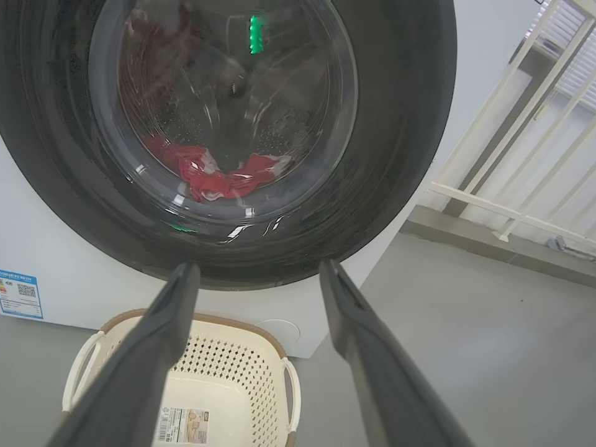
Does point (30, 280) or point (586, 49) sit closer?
point (30, 280)

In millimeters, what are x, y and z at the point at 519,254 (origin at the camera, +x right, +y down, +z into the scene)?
(1093, 154, 1575)

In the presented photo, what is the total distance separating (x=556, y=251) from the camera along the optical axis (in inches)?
69.87

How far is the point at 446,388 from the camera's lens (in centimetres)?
76.4

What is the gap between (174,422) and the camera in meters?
0.435

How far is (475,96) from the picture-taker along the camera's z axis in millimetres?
354

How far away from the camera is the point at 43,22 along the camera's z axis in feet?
0.835

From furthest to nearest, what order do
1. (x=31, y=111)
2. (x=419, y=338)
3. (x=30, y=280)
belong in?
(x=419, y=338), (x=30, y=280), (x=31, y=111)

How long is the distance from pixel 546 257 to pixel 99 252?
203.0cm

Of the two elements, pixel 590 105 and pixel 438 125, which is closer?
pixel 438 125

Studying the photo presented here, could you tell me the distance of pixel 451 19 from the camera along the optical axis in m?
0.282

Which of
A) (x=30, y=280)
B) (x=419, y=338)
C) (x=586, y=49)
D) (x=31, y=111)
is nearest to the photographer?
(x=31, y=111)

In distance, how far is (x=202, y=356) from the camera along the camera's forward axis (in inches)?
20.16

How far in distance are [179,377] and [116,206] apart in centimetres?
30.9

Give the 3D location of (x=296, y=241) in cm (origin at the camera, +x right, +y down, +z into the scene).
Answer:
(-0.3, 2.5, 42.4)

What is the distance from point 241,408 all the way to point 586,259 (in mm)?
2230

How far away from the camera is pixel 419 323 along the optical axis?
0.935m

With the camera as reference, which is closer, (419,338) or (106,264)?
(106,264)

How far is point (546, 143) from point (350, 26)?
1.542 m

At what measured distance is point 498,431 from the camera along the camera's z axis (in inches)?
28.42

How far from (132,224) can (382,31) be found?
0.364m

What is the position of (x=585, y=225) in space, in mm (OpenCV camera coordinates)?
(1536, 12, 1709)

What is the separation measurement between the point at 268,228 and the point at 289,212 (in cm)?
3.7
